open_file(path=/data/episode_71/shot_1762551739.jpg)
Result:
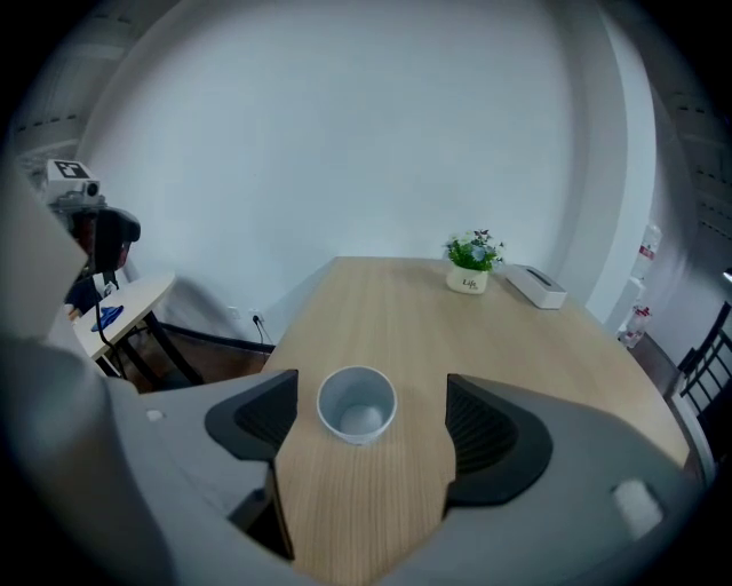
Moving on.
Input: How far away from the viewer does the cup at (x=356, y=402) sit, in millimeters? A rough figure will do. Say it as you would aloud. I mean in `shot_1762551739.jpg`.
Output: two hundred twelve millimetres
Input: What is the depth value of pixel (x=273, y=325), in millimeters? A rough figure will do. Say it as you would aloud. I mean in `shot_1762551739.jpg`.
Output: one thousand twenty-two millimetres
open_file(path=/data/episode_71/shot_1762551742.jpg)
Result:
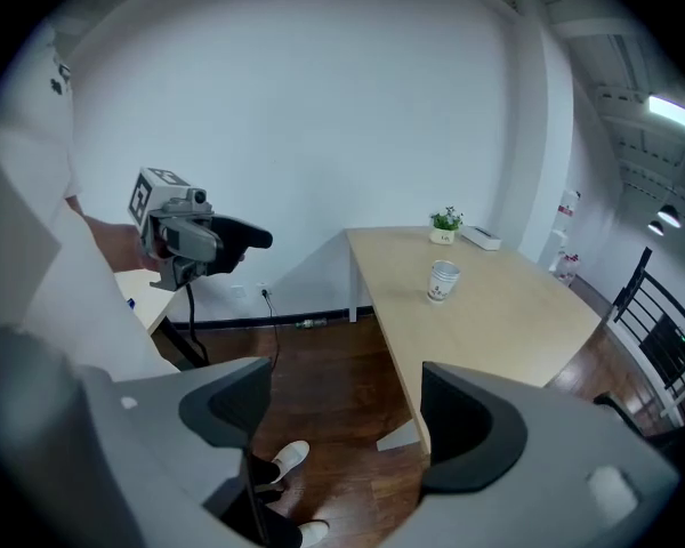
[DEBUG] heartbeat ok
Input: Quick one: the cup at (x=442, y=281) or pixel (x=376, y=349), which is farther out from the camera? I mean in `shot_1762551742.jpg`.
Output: pixel (x=376, y=349)
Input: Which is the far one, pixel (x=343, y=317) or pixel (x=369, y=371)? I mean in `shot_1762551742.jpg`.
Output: pixel (x=343, y=317)
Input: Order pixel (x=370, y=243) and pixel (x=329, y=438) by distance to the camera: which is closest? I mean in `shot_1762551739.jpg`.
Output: pixel (x=329, y=438)
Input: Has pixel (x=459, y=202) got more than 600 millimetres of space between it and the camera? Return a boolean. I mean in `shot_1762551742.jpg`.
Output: true
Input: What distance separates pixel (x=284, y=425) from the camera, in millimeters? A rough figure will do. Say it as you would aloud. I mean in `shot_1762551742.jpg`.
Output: seven hundred thirty-eight millimetres
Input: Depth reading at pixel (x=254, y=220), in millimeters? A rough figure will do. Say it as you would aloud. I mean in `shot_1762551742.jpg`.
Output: nine hundred nine millimetres
